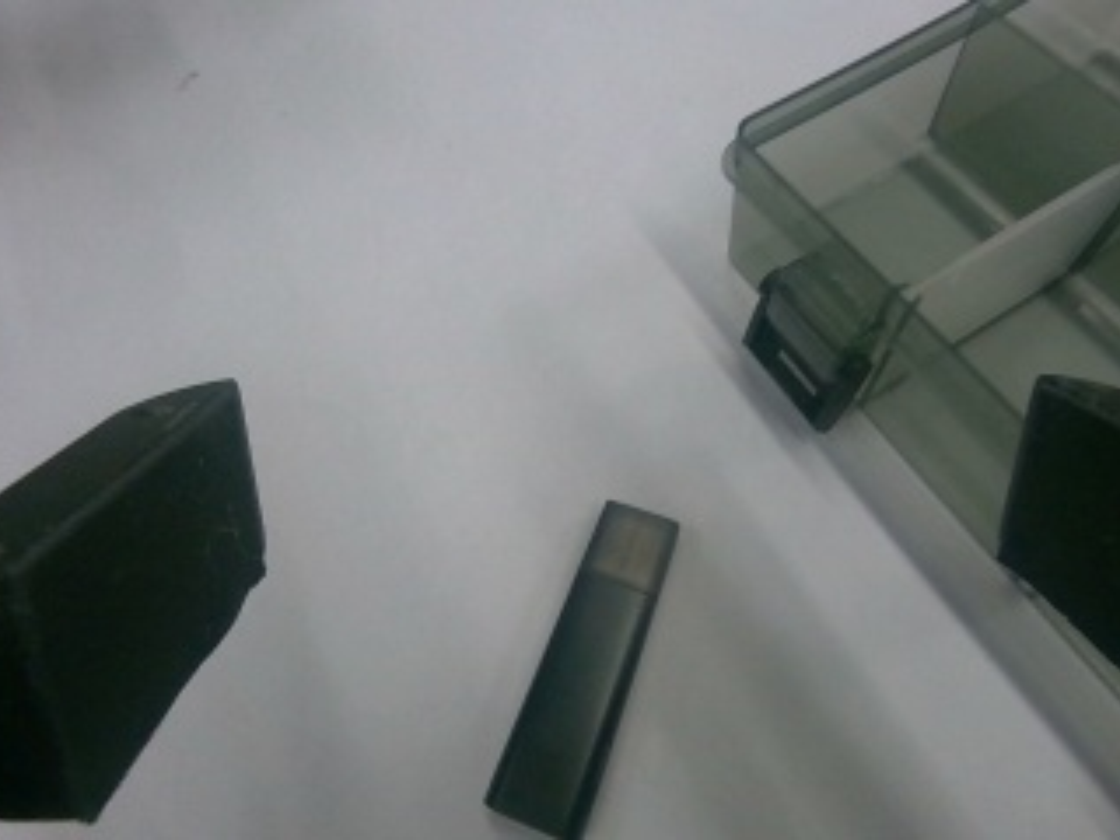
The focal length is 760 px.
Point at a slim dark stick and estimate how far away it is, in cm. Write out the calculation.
Location: (586, 687)
Opposite edges: (542, 655), (632, 685)
Span in the image = √((632 - 542)² + (685 - 655)²) = 95 px
Real span ≈ 1.7 cm
Depth = focal length × real span / span in the image = 760 × 1.7 / 95 = 13.6 cm
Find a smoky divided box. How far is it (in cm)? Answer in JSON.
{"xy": [1044, 264], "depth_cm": 15.7}
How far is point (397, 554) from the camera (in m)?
0.161
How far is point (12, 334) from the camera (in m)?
0.197
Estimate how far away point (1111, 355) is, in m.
0.165
